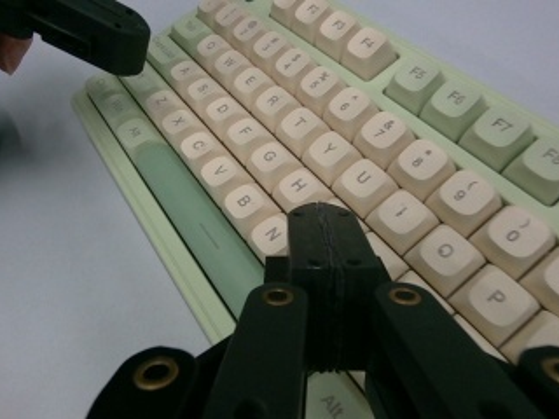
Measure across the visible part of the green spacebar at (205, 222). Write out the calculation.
Real size ≈ 1.8 cm
Opposite edges: (181, 238), (221, 212)
Size in the image = √((221 - 181)² + (238 - 212)²) = 48 px
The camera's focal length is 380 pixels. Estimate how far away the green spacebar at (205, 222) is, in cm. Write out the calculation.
Depth = focal length · real size / size in the image = 380 · 1.8 / 48 = 14.2 cm
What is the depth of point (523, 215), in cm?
11.5
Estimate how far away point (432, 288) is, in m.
0.118
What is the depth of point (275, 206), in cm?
14.4
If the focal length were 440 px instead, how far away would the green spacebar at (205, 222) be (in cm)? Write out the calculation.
Depth = focal length · real size / size in the image = 440 · 1.8 / 48 = 16.5 cm
